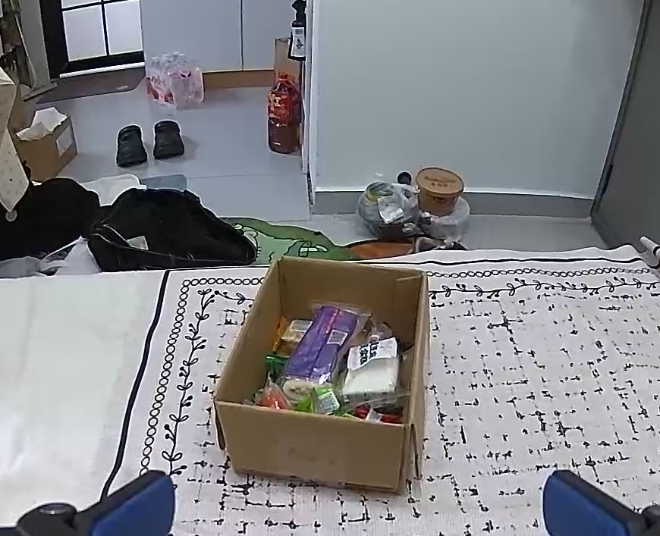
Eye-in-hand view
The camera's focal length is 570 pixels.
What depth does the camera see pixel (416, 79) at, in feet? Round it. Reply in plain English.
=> Looks like 5 ft.
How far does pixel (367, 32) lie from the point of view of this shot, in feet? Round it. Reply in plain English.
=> Roughly 5 ft from the viewpoint.
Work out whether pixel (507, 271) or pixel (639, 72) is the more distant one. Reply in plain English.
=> The farther one is pixel (639, 72).
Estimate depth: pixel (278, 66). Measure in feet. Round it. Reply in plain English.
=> I'd estimate 7 ft.
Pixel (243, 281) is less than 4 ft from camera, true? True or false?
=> True.
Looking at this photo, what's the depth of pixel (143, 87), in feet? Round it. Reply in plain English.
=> Maybe 9 ft.
